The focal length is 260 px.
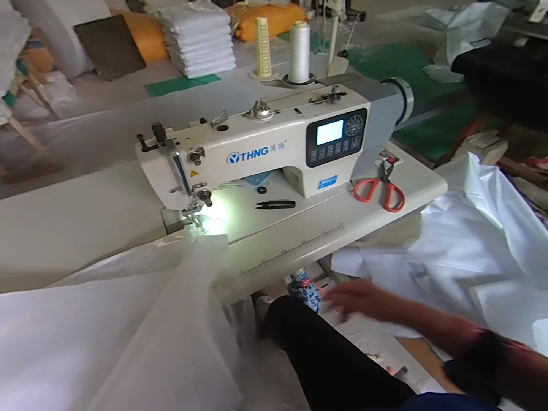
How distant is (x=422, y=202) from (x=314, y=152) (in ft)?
1.404

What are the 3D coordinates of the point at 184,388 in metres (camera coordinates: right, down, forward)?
(-0.144, 0.295, 0.413)

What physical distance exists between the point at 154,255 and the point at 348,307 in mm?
385

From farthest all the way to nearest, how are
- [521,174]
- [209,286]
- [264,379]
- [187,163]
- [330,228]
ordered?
[521,174] → [264,379] → [330,228] → [209,286] → [187,163]

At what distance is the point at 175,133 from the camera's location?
45.3 centimetres

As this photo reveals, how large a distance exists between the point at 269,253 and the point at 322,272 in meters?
0.850

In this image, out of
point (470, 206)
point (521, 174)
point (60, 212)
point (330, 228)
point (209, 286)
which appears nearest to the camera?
point (209, 286)

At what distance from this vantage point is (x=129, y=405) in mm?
361

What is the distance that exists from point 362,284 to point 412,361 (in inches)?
32.98

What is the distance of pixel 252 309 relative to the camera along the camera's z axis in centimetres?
52.6

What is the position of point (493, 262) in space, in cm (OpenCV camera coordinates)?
(63.4, 16.5, 73.7)

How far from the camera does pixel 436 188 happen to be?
0.711m

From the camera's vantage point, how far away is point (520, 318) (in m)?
0.626

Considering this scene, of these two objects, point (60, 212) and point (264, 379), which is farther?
point (264, 379)

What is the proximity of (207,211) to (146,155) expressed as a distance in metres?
0.237

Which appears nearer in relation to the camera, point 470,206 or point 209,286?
point 209,286

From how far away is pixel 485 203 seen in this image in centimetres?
75.0

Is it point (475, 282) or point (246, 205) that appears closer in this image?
point (246, 205)

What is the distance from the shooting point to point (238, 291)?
51.0 centimetres

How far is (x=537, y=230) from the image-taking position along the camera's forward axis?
28.47 inches

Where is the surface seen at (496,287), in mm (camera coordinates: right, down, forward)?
(591, 218, 678)

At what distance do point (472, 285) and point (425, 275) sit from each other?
11.2 cm

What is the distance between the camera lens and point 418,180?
2.460 feet
